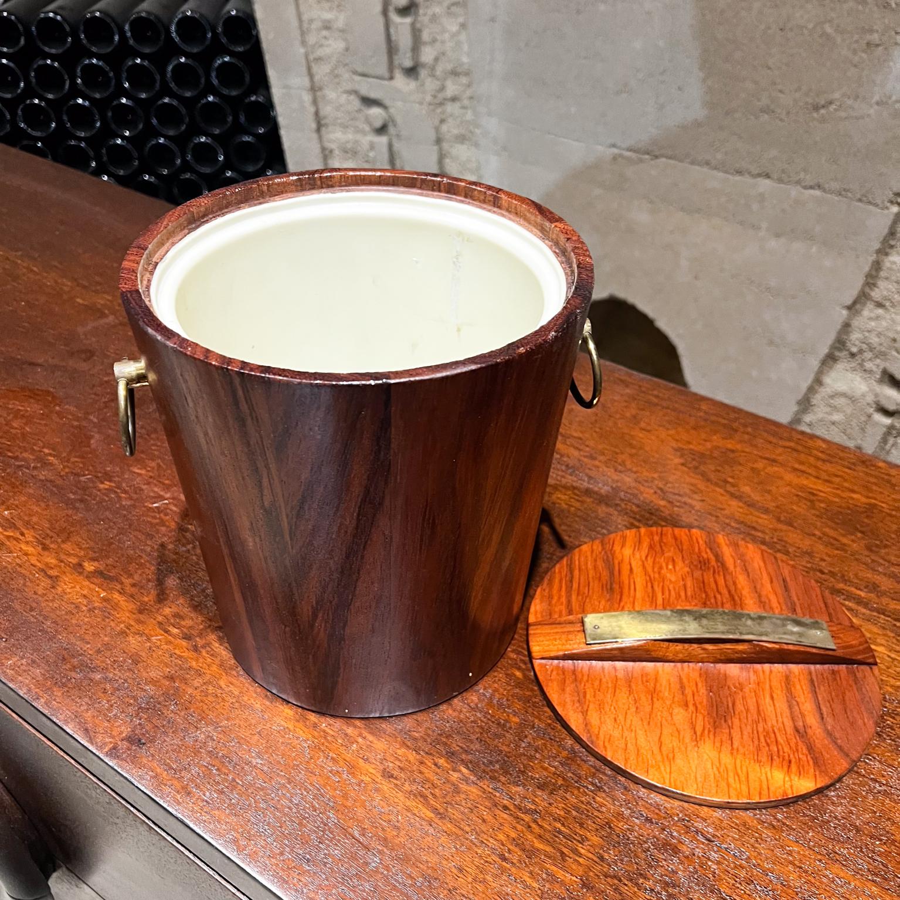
(1) For a two-finger grasp, how wide is the round wooden lid at (704, 666)?
Solution: 171 millimeters
(2) In person, which is bigger, the brass bracket at (706, 627) or the brass ring handle at (126, 398)?
Solution: The brass bracket
(3) What's the camera's distance to the brass bracket at (706, 627)?
Solution: 536 millimeters
